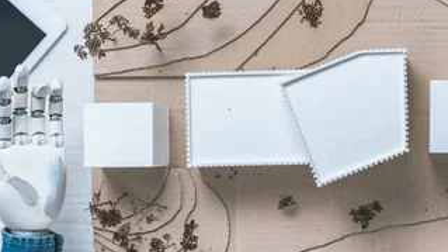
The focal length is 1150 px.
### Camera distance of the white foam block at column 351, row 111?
about 129.0 centimeters

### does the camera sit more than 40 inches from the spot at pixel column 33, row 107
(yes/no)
yes

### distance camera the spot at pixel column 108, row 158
about 132.7 centimeters

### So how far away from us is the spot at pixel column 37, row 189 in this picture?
about 133.7 centimeters

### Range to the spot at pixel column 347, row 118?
about 128.9 centimeters

